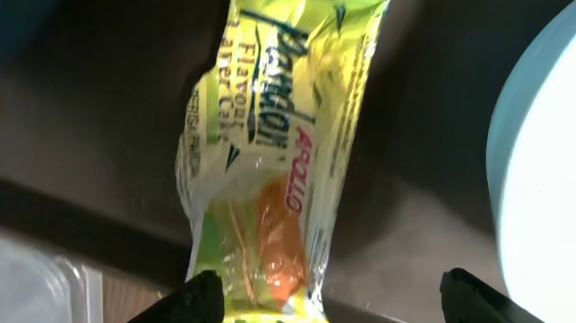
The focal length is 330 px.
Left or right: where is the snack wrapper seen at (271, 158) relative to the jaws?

Left

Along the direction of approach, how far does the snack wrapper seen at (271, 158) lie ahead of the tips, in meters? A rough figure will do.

0.02 m

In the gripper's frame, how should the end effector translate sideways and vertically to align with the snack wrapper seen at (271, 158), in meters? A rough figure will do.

Left 0.02 m / up 0.03 m

